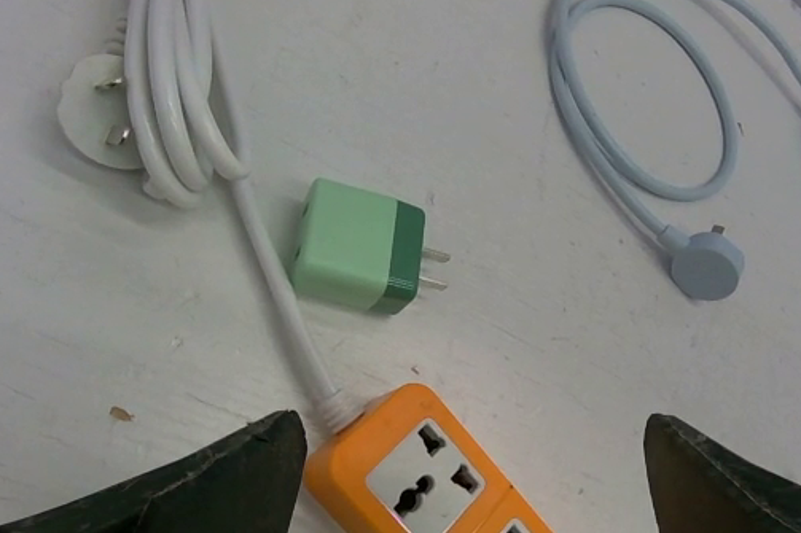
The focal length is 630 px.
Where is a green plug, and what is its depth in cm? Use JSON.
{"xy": [359, 255], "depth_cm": 23.0}
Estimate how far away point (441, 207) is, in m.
0.287
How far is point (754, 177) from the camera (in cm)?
42.3
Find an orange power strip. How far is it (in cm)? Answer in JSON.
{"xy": [405, 479], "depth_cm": 21.2}
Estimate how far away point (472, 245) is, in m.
0.290
